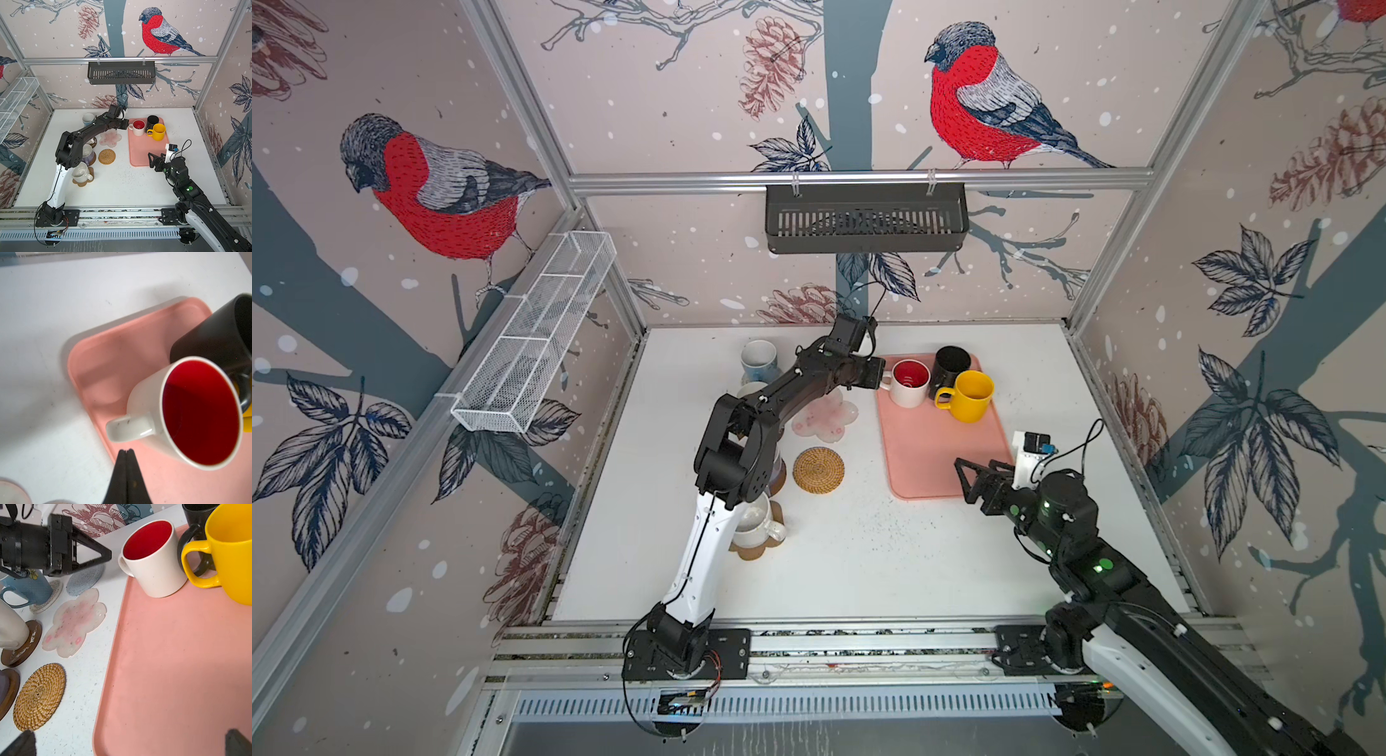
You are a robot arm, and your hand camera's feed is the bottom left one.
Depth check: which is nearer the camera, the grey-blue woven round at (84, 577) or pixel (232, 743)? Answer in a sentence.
That would be pixel (232, 743).
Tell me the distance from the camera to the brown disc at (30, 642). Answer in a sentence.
The camera is 46.8cm from the brown disc at (30, 642).
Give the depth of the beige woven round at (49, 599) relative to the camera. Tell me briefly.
Estimated at 54.5cm.
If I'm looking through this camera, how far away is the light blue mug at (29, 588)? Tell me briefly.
About 50.2cm.
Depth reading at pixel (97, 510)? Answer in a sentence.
That's 59.4cm.
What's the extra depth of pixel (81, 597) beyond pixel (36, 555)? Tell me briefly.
Roughly 19.3cm farther from the camera.
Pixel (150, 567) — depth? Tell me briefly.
About 30.2cm.
